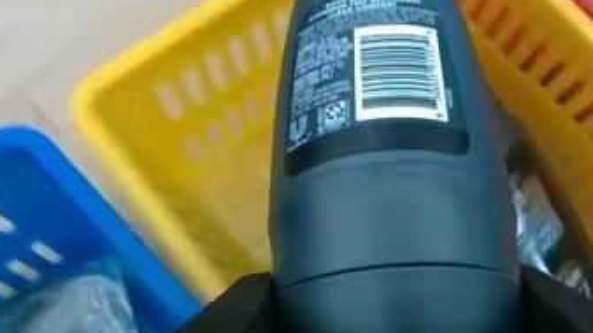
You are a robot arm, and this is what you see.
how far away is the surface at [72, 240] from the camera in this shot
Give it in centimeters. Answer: 14.7 centimeters from the camera.
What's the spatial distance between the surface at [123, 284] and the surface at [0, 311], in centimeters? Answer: About 3.3 centimeters.
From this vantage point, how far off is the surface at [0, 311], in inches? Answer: About 6.0 inches.
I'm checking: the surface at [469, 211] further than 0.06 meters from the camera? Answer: yes
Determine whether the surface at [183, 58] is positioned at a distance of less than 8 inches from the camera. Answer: yes
